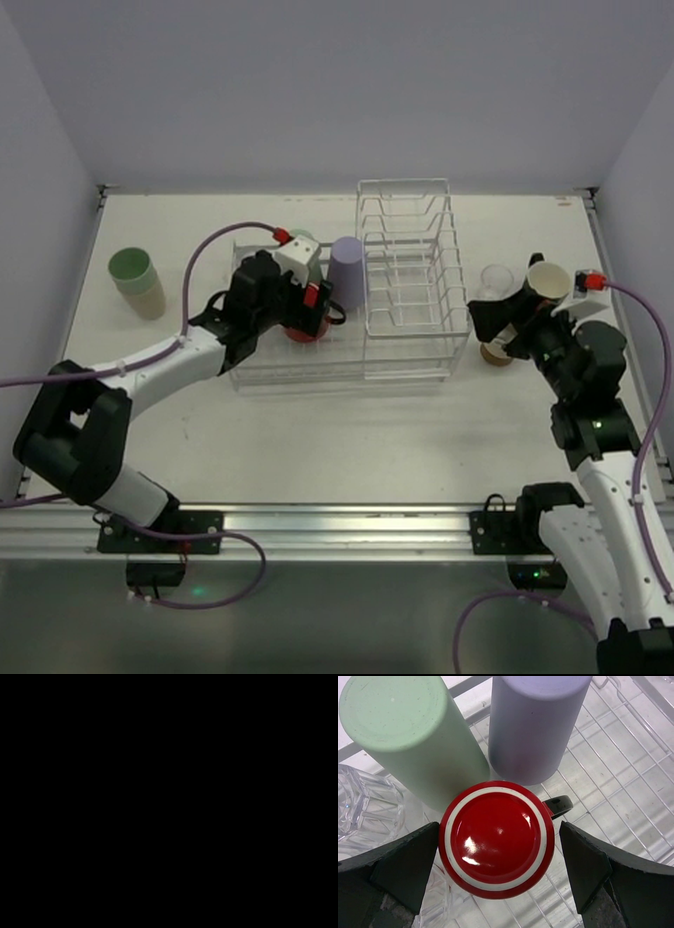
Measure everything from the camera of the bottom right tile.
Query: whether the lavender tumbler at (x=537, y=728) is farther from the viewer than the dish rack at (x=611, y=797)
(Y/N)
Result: N
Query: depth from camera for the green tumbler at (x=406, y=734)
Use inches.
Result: Around 4 in.
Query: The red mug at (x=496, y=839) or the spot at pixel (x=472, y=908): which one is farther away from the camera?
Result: I'd go with the spot at pixel (x=472, y=908).
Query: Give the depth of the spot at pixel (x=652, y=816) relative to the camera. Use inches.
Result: That's 11 in.
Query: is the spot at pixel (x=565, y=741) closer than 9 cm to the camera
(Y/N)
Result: N
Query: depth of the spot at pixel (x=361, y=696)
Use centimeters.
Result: Close to 11 cm.
